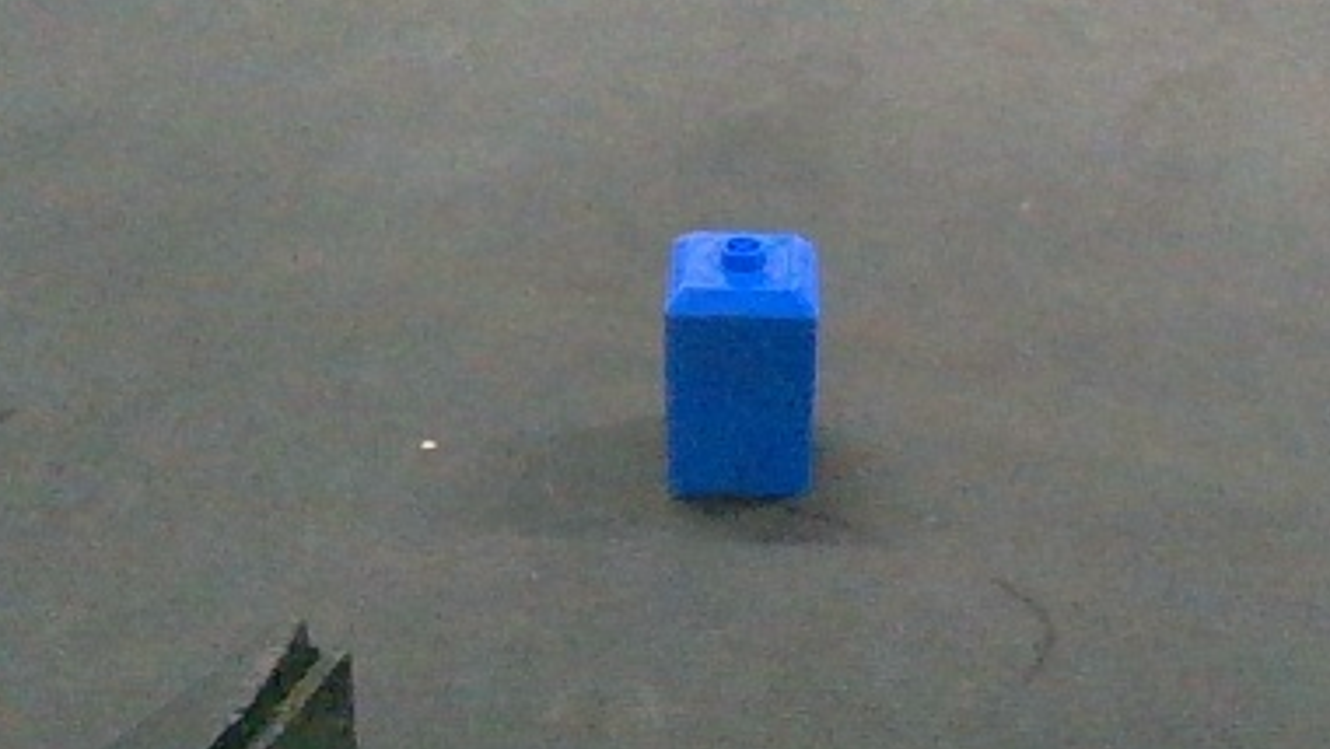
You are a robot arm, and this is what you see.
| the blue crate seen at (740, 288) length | 8.3 centimetres |
